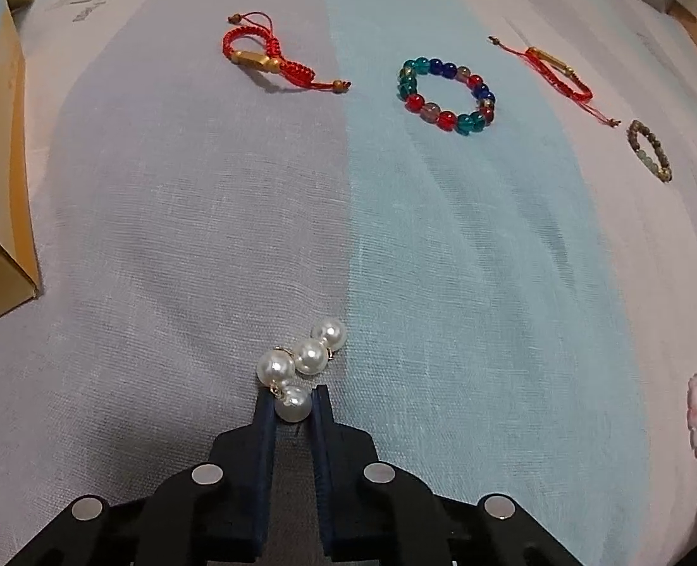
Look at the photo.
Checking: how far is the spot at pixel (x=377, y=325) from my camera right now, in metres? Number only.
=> 0.135
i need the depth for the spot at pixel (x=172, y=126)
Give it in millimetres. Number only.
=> 158
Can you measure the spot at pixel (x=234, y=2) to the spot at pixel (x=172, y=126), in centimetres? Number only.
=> 16.2
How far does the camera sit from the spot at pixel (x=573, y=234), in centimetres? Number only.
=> 17.9
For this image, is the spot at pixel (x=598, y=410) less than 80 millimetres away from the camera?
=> no
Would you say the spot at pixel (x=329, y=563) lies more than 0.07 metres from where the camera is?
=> yes
